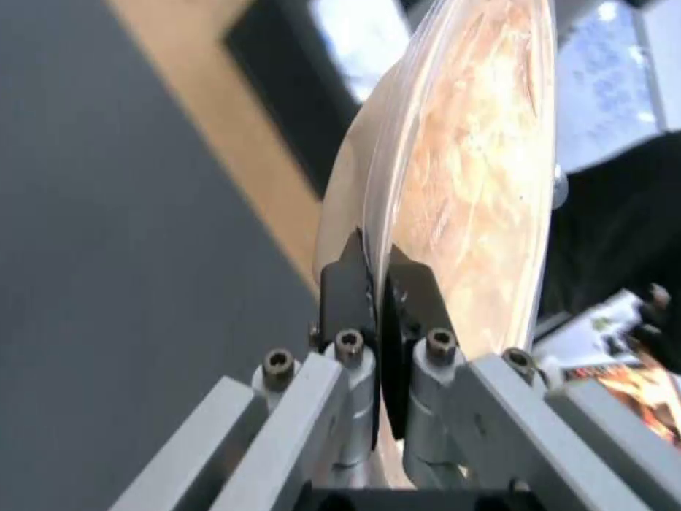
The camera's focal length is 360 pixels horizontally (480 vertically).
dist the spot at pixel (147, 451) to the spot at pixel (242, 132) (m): 0.270
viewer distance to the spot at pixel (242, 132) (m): 0.409
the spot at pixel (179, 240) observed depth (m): 0.299
